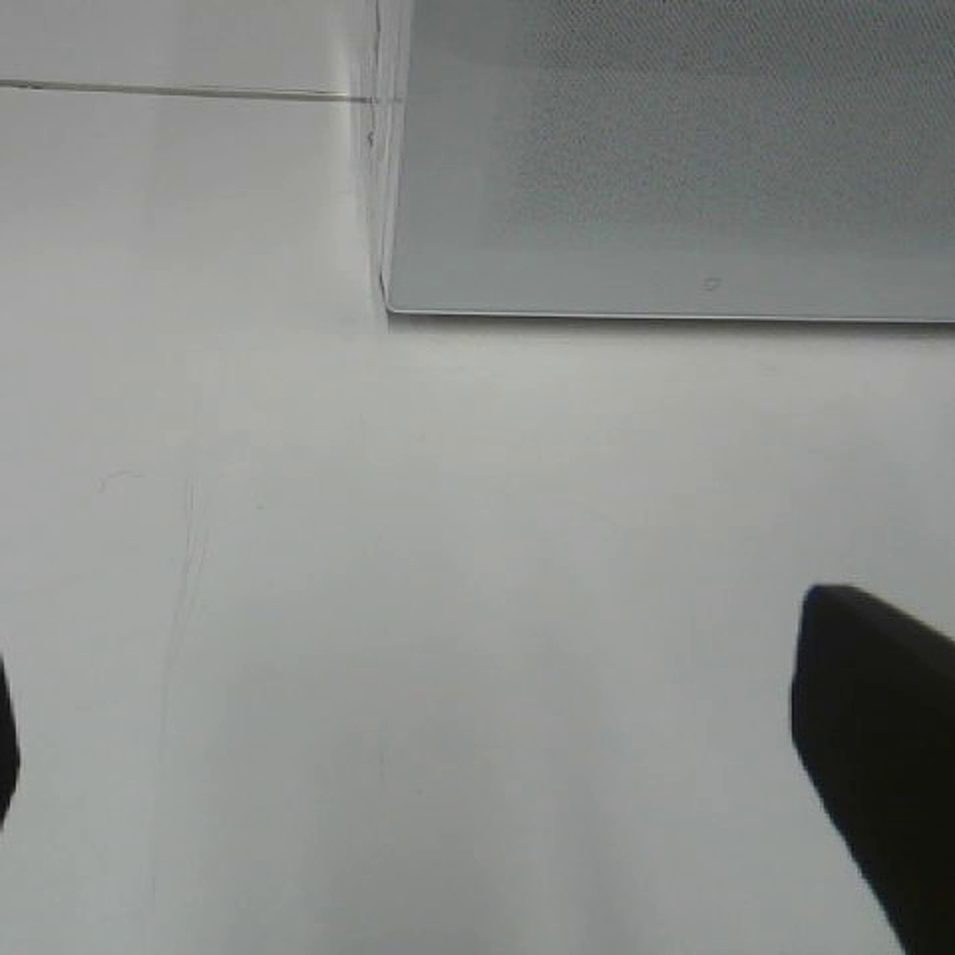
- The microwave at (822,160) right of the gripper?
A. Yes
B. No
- A.
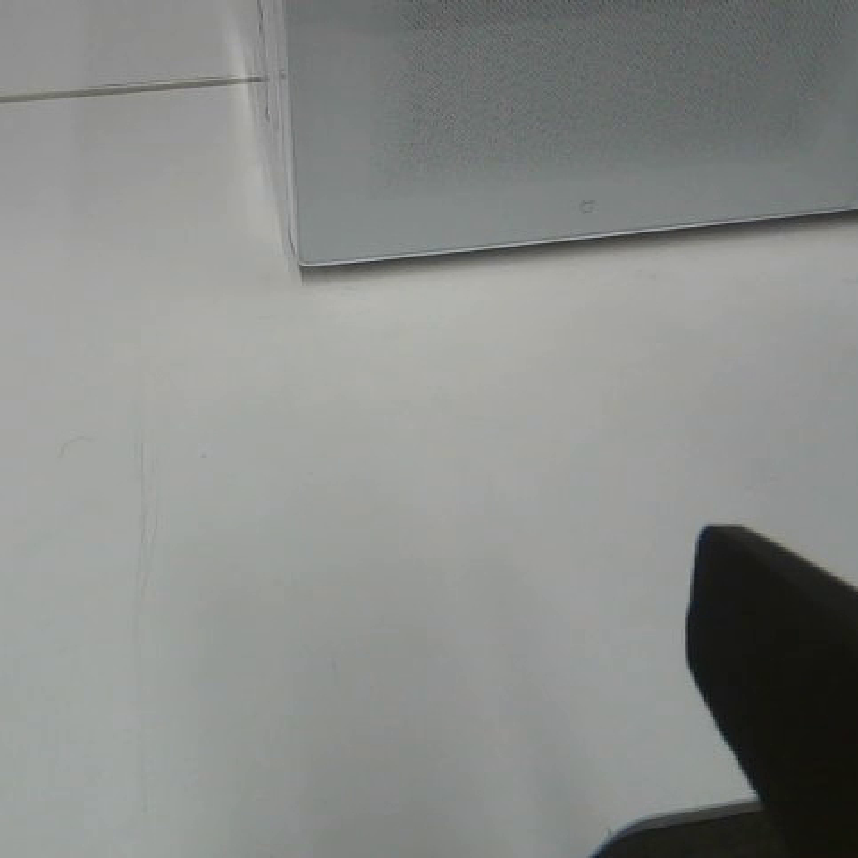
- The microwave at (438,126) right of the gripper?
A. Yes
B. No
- A.
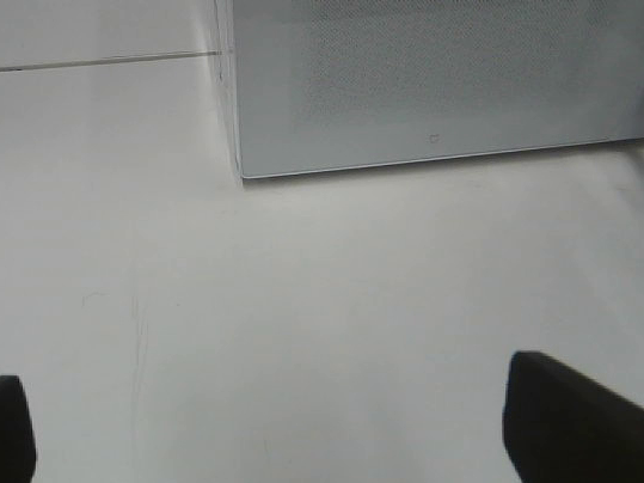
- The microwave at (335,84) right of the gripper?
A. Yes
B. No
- A.
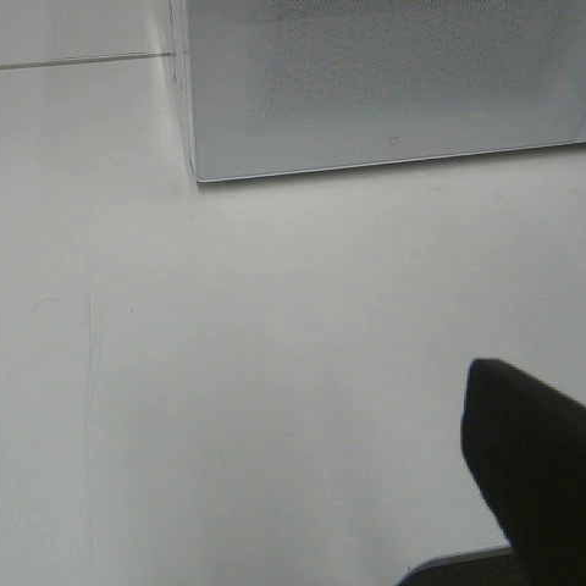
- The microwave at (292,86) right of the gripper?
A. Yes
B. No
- A.
